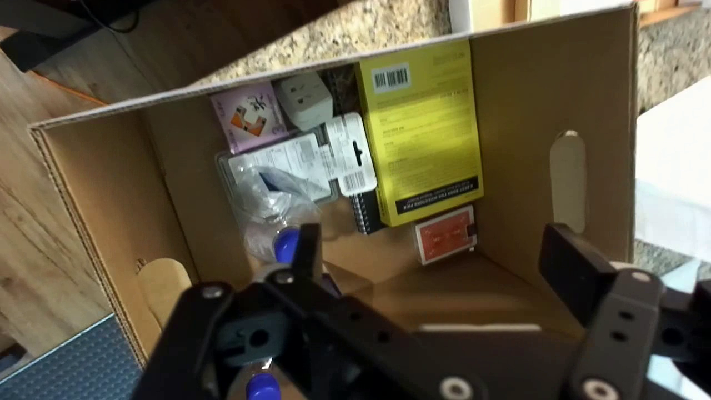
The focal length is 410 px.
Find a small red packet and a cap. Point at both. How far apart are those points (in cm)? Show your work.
Small red packet: at (445, 234), depth ≈ 58.1 cm
Cap: at (287, 236), depth ≈ 31.5 cm
Gap across the image ≈ 18.1 cm
Depth gap = 58.1 - 31.5 = 26.6 cm
Distance = √(gap across the image² + depth gap²) = √(18.1² + 26.6²) = 32.2 cm
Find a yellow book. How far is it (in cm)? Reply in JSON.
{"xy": [415, 86], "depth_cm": 48.2}
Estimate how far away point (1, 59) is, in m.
1.064
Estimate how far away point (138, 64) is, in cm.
116.6
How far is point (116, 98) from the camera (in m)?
1.172
